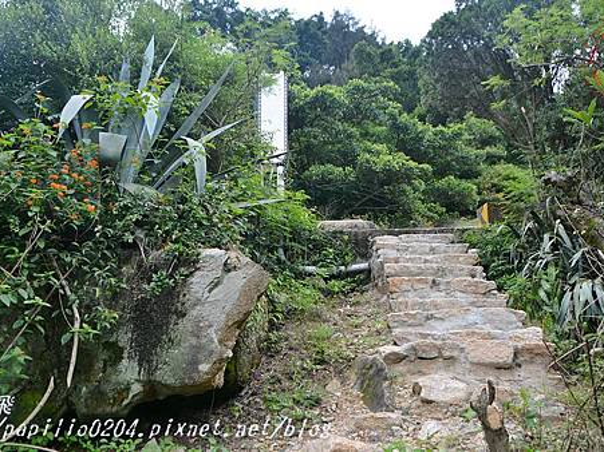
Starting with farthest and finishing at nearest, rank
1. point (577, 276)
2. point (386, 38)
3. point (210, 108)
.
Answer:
point (386, 38), point (210, 108), point (577, 276)

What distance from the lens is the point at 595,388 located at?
1299 millimetres

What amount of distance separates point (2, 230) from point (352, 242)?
3474 mm

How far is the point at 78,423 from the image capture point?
228 centimetres

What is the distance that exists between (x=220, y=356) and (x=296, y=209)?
2.30 m

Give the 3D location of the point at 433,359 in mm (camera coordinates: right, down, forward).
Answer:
(711, 722, 2820)

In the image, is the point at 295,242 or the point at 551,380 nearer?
the point at 551,380

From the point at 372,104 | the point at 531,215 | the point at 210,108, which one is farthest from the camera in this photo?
the point at 372,104

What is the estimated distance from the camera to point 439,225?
735cm

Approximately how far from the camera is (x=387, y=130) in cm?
825

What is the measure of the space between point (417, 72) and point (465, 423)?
423 inches

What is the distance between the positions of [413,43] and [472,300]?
39.0 feet

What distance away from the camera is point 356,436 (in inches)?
84.5

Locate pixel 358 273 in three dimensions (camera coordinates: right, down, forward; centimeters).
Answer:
(53, 44, 486)

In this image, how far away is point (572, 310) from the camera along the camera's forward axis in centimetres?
281

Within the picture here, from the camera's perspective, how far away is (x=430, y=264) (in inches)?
172

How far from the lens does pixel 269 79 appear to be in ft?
17.8

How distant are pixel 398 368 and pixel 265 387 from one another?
701 millimetres

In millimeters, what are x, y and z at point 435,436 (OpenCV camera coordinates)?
(516, 811, 2003)

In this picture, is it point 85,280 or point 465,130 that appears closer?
point 85,280

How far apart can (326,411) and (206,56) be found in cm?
356

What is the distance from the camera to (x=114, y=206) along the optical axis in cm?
251

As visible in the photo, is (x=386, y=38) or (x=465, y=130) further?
(x=386, y=38)
